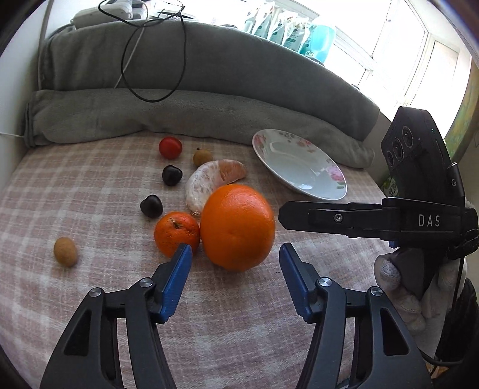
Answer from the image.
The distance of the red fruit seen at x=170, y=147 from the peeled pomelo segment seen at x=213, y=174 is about 2.9in.
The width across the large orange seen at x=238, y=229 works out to 2.3in.
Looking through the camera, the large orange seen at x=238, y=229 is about 5.1in away.
